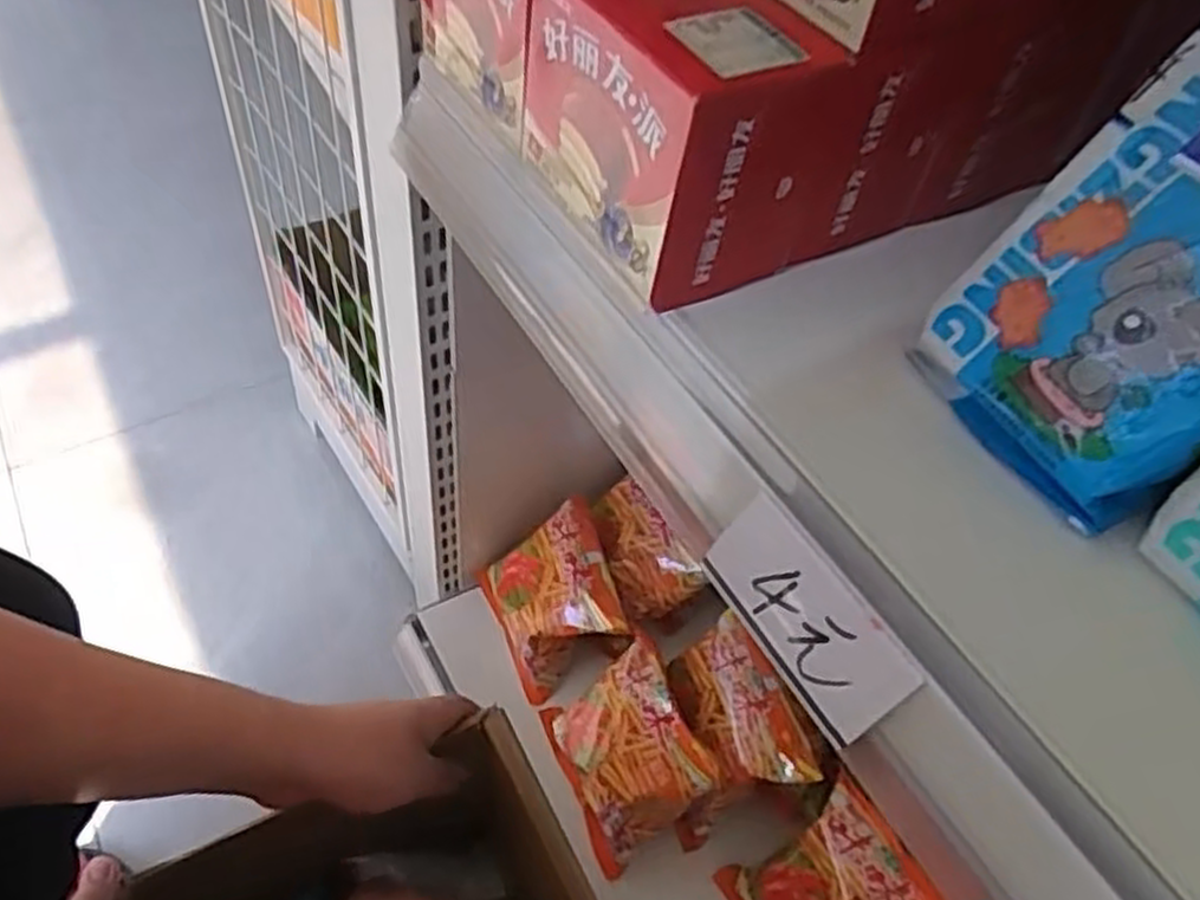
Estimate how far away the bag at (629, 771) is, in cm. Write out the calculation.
Edges: (639, 635), (611, 877)
Physical size: about 18.9 cm
Apparent size = sqrt((639 - 611)^2 + (877 - 635)^2) = 244 px
Focal length: about 910 px
Depth = focal length * physical size / apparent size = 910 * 18.9 / 244 = 70.5 cm
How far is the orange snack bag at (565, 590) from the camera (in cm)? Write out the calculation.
Edges: (582, 498), (534, 706)
Physical size: about 18.6 cm
Apparent size = sqrt((582 - 534)^2 + (706 - 498)^2) = 213 px
Depth = focal length * physical size / apparent size = 910 * 18.6 / 213 = 79.5 cm
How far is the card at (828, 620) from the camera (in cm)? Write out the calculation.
Edges: (729, 524), (889, 716)
Physical size: about 7.9 cm
Apparent size = sqrt((889 - 729)^2 + (716 - 524)^2) = 250 px
Depth = focal length * physical size / apparent size = 910 * 7.9 / 250 = 28.8 cm
